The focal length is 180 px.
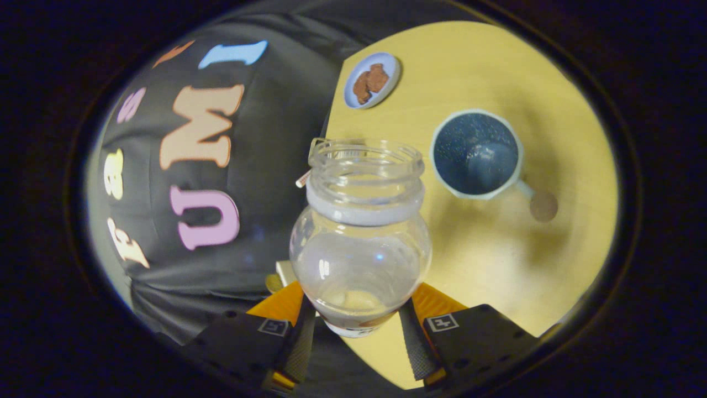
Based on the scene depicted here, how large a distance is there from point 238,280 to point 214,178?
57.1cm

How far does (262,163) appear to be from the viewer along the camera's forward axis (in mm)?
600

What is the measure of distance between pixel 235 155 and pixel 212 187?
0.167 m

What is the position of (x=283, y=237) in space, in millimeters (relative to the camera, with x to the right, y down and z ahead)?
(-334, 161, 755)

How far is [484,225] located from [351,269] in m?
0.203

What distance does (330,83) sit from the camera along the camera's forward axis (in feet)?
1.908

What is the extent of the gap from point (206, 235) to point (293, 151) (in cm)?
54.8

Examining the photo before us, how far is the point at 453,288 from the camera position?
21.9 centimetres

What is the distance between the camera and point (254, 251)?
2.280ft

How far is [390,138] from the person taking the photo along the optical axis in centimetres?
32.8

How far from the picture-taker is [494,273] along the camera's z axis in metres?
0.171

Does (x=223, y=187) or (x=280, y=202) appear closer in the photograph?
(x=223, y=187)

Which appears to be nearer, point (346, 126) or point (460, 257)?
point (460, 257)

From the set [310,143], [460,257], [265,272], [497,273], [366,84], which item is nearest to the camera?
[497,273]

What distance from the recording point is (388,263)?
78mm

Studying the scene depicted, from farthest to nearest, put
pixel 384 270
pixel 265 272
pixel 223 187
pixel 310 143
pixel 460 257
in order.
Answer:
1. pixel 265 272
2. pixel 310 143
3. pixel 223 187
4. pixel 460 257
5. pixel 384 270

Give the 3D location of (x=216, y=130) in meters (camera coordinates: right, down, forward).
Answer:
(-0.509, -0.314, 0.443)

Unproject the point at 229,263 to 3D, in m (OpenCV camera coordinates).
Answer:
(-0.593, 0.306, 0.640)

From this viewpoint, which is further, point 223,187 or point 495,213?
point 223,187

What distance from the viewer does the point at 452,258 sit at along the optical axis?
8.99 inches

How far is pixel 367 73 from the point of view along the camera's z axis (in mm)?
338

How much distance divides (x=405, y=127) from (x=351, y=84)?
0.838ft

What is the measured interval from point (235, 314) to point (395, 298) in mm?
90
